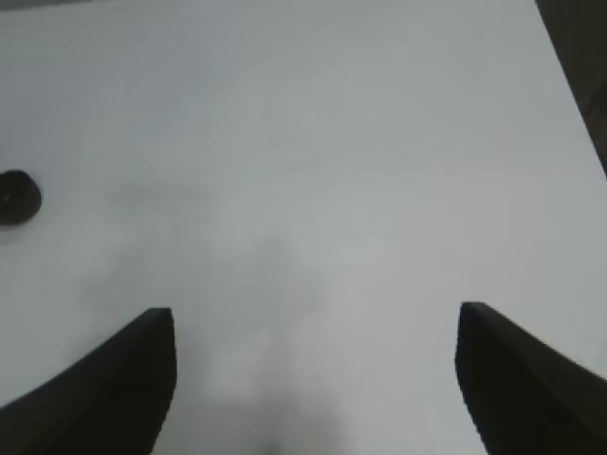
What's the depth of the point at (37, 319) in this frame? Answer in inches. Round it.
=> 14
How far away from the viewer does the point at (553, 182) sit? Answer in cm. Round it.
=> 40
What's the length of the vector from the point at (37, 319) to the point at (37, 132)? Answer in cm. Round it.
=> 20
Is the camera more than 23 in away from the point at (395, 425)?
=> No
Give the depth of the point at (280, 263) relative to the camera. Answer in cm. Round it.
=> 38
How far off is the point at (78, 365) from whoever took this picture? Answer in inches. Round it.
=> 3
